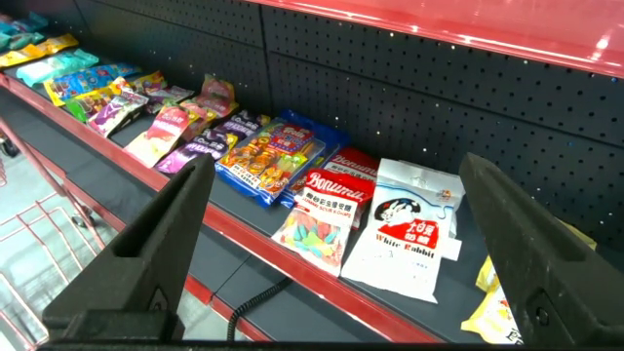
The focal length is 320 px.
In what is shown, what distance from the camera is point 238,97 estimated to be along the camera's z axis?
850mm

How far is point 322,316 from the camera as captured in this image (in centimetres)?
83.8

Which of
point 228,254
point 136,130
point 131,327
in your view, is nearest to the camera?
point 131,327

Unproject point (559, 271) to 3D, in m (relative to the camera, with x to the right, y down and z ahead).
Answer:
(0.058, 0.022, 0.076)

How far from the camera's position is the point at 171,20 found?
81.4cm

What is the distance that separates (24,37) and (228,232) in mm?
1280

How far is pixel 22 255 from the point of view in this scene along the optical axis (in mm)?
1146

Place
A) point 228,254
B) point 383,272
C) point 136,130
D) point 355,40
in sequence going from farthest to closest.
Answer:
point 228,254
point 136,130
point 355,40
point 383,272

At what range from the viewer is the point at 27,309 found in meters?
1.005

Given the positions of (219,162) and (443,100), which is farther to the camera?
(219,162)

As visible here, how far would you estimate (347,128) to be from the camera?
0.699 m

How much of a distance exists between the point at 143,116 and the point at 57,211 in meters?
0.784

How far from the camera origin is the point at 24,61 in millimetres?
1081

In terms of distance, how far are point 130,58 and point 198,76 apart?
335 millimetres

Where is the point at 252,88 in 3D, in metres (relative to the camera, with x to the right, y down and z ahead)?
(-0.150, -0.223, 0.795)

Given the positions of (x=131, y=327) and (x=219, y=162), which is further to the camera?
(x=219, y=162)

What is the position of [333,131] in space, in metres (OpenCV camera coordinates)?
(0.046, -0.102, 0.699)

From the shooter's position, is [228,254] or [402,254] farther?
[228,254]

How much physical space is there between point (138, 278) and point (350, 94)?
0.609 metres

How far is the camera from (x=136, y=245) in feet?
0.281

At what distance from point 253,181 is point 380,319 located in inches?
12.39

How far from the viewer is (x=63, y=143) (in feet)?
4.613

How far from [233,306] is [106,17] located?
94.4 cm
